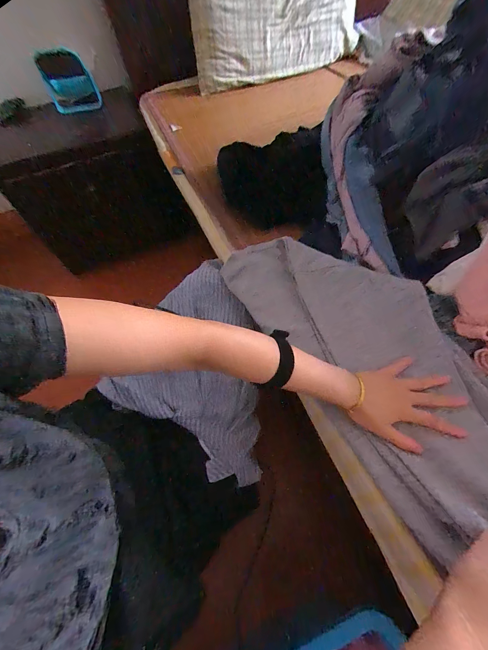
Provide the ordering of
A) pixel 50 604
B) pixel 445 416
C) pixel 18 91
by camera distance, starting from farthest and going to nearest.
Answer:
pixel 18 91 > pixel 445 416 > pixel 50 604

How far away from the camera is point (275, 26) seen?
1.03 meters

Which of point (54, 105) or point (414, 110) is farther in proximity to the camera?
point (54, 105)

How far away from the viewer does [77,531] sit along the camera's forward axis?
0.24 m

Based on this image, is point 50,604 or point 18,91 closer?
point 50,604

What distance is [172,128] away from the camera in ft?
2.87

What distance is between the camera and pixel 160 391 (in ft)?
1.67

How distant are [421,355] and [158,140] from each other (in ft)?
3.32

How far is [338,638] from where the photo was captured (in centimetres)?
38.7

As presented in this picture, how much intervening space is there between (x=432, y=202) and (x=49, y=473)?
2.165ft

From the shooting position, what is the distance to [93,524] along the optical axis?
258 mm

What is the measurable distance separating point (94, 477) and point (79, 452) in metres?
0.03

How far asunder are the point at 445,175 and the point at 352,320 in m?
0.29

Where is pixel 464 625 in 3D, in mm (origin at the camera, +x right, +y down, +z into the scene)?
(181, 247, 224)

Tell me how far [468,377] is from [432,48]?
64.1 cm

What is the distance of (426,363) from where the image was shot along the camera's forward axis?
42.4cm

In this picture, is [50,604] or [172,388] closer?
[50,604]

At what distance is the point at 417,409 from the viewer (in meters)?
0.39

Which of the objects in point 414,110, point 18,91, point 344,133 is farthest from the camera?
point 18,91

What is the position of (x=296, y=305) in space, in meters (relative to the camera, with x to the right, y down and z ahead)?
(0.097, -0.036, 0.503)

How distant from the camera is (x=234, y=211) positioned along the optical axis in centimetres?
93.1

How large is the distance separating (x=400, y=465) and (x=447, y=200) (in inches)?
17.36

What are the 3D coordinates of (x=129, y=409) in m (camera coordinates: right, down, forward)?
(-0.208, 0.156, 0.503)
